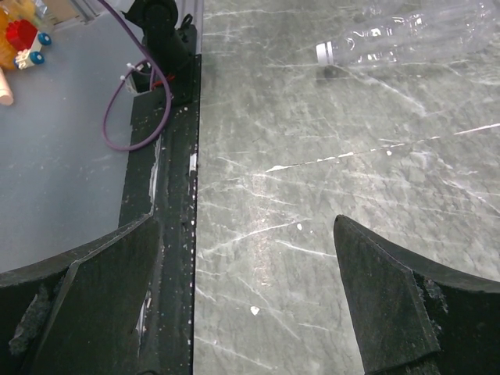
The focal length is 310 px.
Q: In a copy of this image mirrored top-to-bottom, is the bottle at <427, 34> to the left or right of the white cap at <323, 50>?
[A] right
[B] left
A: A
Q: A point further along the ray from the white cap at <323, 50> past the bottle at <427, 34> lies on which side of the bottle at <427, 34>, right or left?
[A] right
[B] left
A: A
